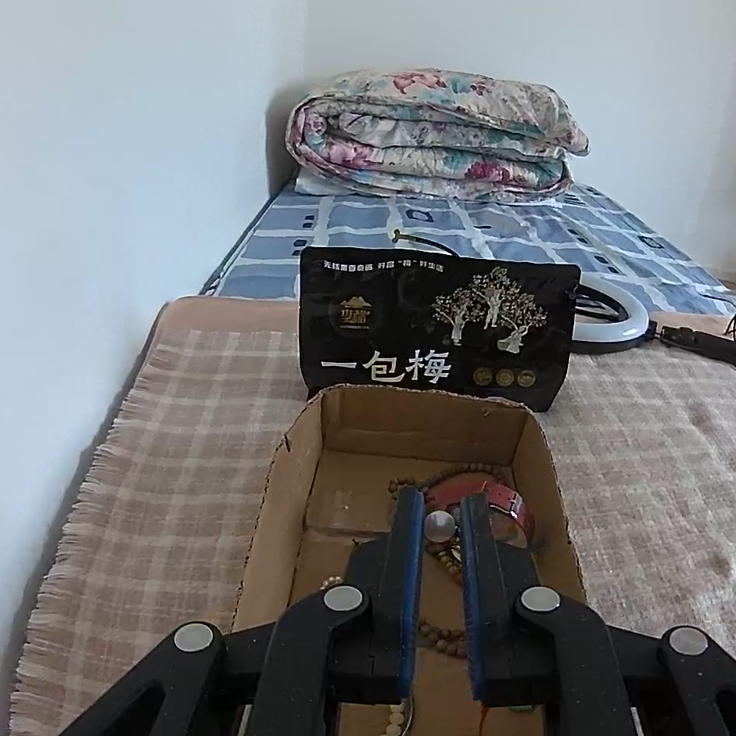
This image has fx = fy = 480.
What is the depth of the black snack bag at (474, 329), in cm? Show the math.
Physical size ≈ 23.5 cm
Edges: (300, 316), (571, 337)
Size in the image = sqrt((571 - 300)^2 + (337 - 316)^2) = 272 px
Distance = focal length * physical size / size in the image = 480 * 23.5 / 272 = 41.5 cm
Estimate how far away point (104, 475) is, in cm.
31.4
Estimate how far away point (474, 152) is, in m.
1.098
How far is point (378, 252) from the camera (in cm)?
37.1
